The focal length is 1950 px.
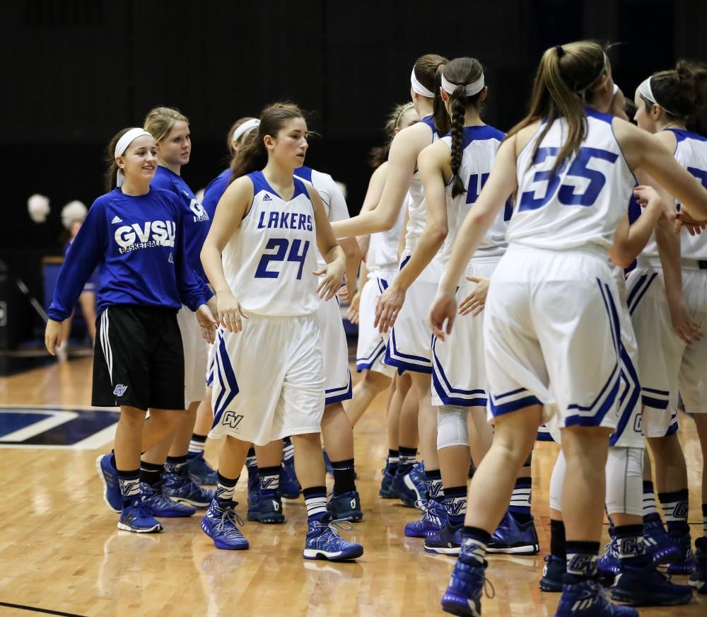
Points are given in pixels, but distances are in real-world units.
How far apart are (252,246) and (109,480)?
1639 millimetres

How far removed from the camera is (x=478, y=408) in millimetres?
7387

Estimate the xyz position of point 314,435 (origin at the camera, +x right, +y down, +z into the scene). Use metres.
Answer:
(-0.14, 0.47, 7.15)

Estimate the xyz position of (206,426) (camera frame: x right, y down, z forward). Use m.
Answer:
(-0.74, 0.59, 9.78)

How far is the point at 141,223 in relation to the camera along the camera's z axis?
801cm

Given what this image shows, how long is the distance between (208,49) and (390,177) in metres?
18.2

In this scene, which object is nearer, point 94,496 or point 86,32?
point 94,496

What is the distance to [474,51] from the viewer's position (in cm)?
2367

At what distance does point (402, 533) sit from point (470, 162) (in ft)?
5.60

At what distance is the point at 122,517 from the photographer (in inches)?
312

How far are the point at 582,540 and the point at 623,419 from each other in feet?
1.46

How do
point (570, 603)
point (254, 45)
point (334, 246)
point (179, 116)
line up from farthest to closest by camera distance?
point (254, 45), point (179, 116), point (334, 246), point (570, 603)

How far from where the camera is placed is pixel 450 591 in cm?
505

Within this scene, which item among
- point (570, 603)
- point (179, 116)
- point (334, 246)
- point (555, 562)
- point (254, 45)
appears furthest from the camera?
point (254, 45)

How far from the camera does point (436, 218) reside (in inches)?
252

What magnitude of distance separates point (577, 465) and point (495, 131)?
216 centimetres

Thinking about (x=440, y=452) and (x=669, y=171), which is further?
(x=440, y=452)

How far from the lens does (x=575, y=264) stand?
16.6 ft

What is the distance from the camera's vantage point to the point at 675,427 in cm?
643

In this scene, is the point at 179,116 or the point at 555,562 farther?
the point at 179,116

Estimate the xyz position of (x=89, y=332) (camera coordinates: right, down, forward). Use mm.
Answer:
(-3244, 300, 23906)

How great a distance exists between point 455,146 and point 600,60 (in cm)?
142

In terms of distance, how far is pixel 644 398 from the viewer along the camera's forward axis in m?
6.22
